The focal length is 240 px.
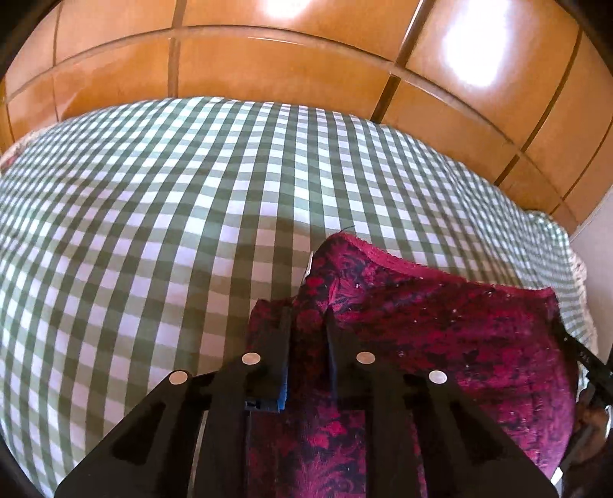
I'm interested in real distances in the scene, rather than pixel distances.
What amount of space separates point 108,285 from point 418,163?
404mm

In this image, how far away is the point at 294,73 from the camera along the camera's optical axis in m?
0.30

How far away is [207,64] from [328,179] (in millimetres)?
308

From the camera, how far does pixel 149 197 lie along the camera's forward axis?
0.532 ft

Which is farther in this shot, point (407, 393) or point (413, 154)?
point (413, 154)

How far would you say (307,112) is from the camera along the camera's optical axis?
0.32 meters

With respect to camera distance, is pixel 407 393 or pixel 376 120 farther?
pixel 376 120

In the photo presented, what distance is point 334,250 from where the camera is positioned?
13.6 cm

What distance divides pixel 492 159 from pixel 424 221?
0.41 m

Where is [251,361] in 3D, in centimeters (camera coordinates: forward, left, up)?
(7.4, 1.9, -3.6)

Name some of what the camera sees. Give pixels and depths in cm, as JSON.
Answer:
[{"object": "wooden panelled wardrobe", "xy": [287, 65], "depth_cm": 29.2}]

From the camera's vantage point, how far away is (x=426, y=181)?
0.30 m

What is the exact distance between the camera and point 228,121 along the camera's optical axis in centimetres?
25.4

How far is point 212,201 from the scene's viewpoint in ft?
0.58

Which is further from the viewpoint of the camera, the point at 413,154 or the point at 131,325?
the point at 413,154

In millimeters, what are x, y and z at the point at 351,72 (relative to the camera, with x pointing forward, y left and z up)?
(300, -77, 305)

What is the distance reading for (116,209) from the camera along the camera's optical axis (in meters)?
0.15

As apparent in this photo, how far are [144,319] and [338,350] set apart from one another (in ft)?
0.36
